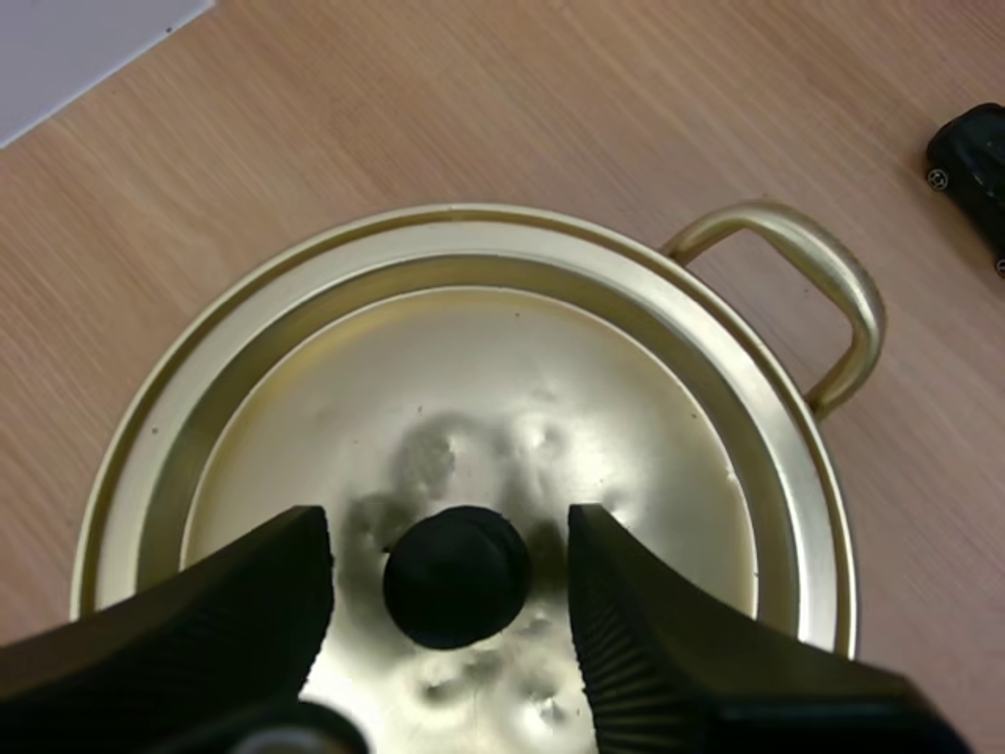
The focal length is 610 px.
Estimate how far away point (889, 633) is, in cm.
20.0
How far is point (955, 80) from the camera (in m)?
0.24
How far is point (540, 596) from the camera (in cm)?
13.2
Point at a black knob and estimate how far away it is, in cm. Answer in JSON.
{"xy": [457, 574], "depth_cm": 11.3}
